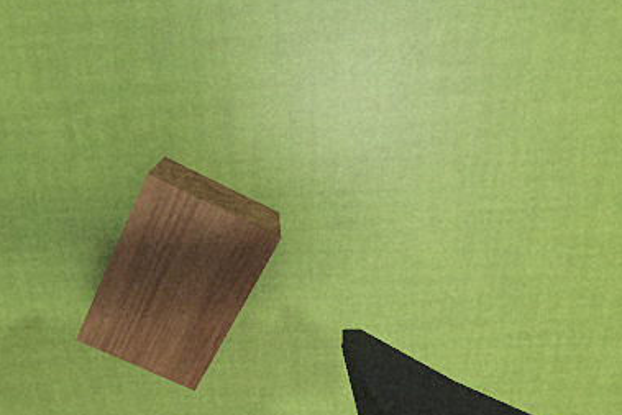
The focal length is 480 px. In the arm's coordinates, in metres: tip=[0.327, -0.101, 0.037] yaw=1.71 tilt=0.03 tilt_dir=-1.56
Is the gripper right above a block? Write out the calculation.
Block: pixel (179, 273)
Going straight down, the gripper lands at: (179, 268)
Error right in the picture: about 0.000 m
Error up in the picture: about -0.001 m
Picture right, in the arm's axes = (cos(yaw), sin(yaw)) = (cos(1.71), sin(1.71)) = (-0.139, 0.990)
Picture up, in the arm's axes = (-sin(yaw), cos(yaw)) = (-0.990, -0.139)
Move = error right * picture right + error up * picture up = 0.000 * (-0.139, 0.990) + (-0.001) * (-0.990, -0.139) = (0.001, 0.000) m
Goal = tip + move = (0.327, -0.101) + (0.001, 0.000) = (0.328, -0.101) m
Distance to move = sqrt(0.001^2 + 0.000^2) = 0.001 m
Lined up (within 0.02 m)? 0.001 < 0.02, so yes
